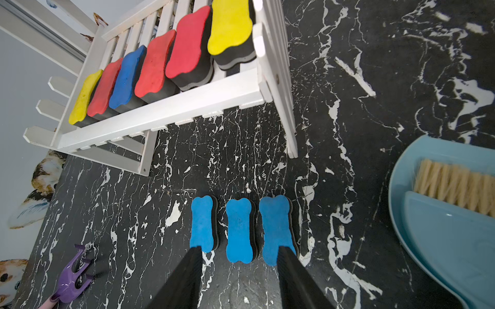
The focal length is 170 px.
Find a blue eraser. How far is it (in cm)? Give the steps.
Position in the image: (275, 207)
Edge pixels: (264, 232), (291, 228)
Size in the image = √((291 − 264)² + (232 − 228)²) = 27 px
True size ≈ 3.2 cm
Depth = focal length × true size ÷ size in the image = 170 × 3.2 ÷ 27 = 20.1 cm
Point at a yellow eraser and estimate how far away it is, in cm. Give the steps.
Position in the image: (78, 114)
Edge pixels: (74, 124), (95, 72)
Size in the image = √((95 − 74)² + (124 − 72)²) = 56 px
True size ≈ 6.8 cm
Depth = focal length × true size ÷ size in the image = 170 × 6.8 ÷ 56 = 20.6 cm
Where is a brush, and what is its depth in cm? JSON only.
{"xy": [434, 179], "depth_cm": 16.4}
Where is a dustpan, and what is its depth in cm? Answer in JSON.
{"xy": [437, 233], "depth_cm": 14.8}
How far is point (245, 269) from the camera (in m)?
0.220
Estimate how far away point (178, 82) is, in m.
0.153
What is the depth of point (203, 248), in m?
0.233
